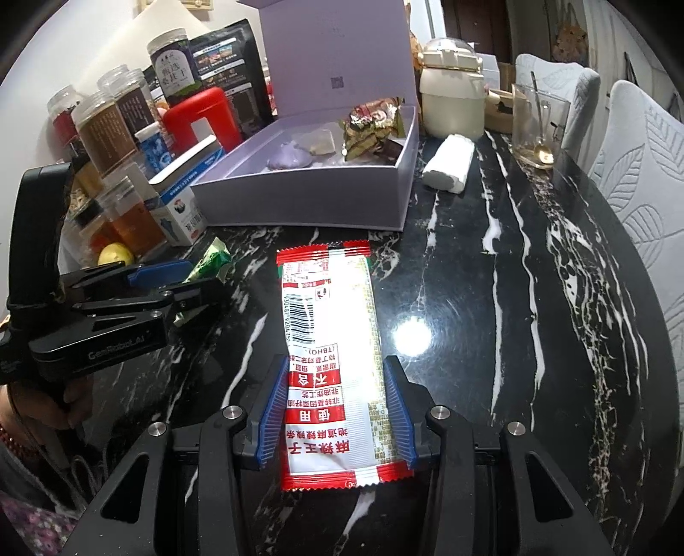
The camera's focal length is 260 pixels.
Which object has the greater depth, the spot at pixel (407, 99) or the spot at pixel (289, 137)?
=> The spot at pixel (289, 137).
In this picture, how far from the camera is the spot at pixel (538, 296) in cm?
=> About 14.5 cm.
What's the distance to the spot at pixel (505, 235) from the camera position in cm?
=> About 18.7 cm.
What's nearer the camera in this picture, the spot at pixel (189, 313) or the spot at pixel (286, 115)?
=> The spot at pixel (189, 313).
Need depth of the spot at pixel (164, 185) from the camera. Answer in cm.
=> About 21.3 cm.
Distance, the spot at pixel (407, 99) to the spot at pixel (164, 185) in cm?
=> About 32.5 cm.
